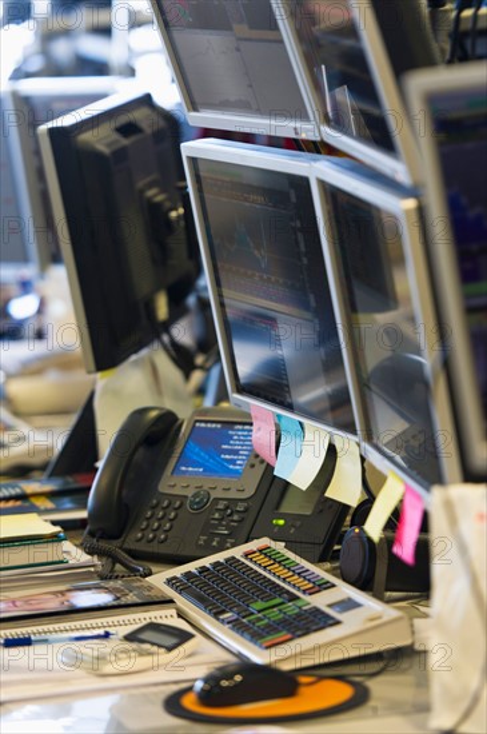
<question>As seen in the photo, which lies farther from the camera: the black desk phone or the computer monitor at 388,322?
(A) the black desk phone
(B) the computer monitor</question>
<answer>A</answer>
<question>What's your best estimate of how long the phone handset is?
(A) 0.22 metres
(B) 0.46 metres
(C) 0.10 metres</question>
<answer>A</answer>
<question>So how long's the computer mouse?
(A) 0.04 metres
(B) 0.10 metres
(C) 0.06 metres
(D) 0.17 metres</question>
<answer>B</answer>
